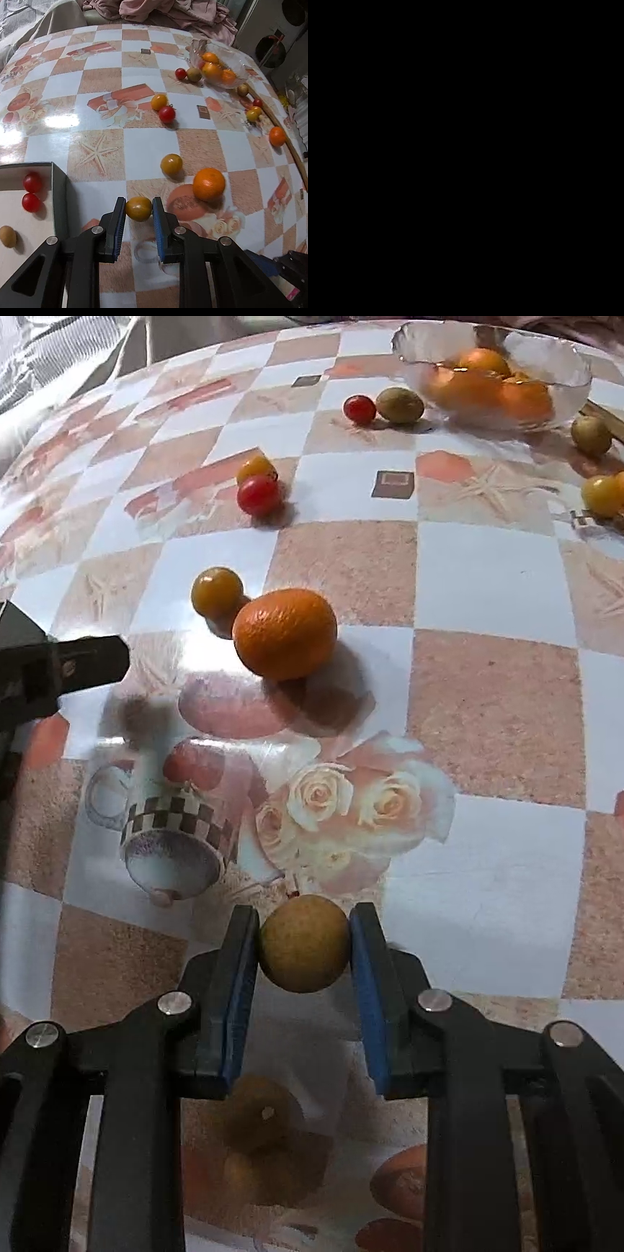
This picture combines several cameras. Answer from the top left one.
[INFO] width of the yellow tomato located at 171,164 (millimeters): 24
